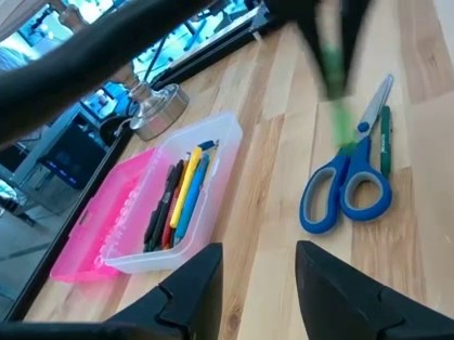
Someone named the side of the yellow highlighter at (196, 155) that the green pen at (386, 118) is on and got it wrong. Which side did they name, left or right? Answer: left
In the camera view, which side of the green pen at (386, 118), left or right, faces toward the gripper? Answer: left
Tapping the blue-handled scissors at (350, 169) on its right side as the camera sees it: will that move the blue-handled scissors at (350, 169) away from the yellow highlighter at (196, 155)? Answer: no
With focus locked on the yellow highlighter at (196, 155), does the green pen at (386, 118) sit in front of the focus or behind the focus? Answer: in front of the focus
